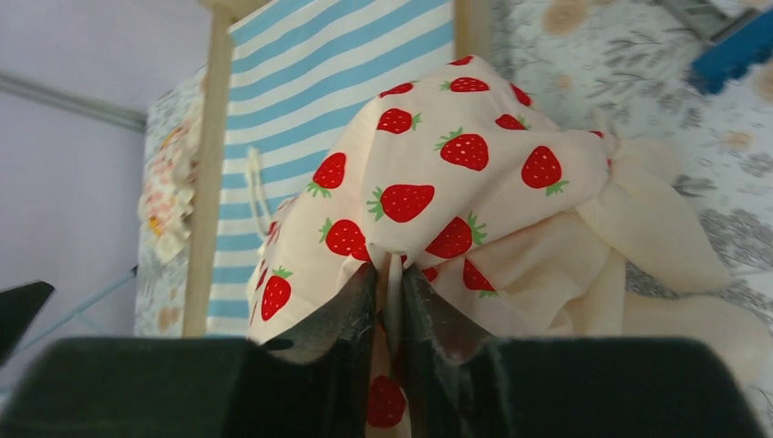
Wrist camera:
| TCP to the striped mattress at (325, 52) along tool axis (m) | 0.333 |
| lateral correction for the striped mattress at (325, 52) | left |
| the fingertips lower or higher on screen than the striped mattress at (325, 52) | lower |
